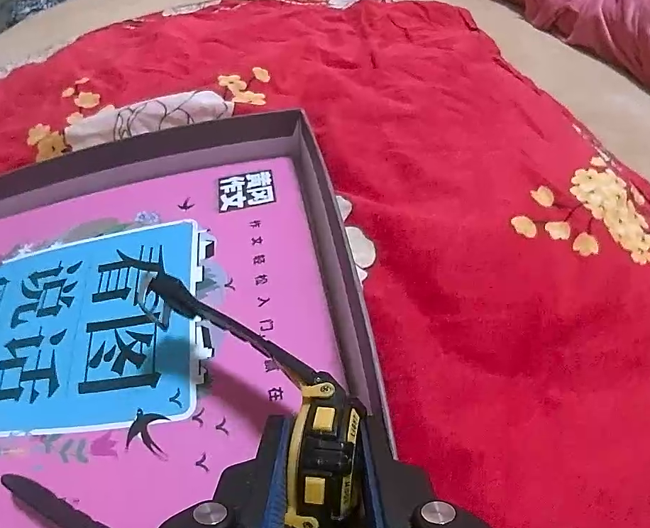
(1) Can you tell how far the point at (430, 57) is from the camera in centimetres?
Solution: about 38 centimeters
(2) Does the point at (191, 524) lie farther from the camera than the point at (252, 403)?
Solution: nope
(3) Relative to the point at (556, 510), how far back does the point at (277, 36) sit in centimetres?
Solution: about 31 centimeters
(4) Camera distance of the point at (296, 176) in centimetres?
Solution: about 25 centimeters
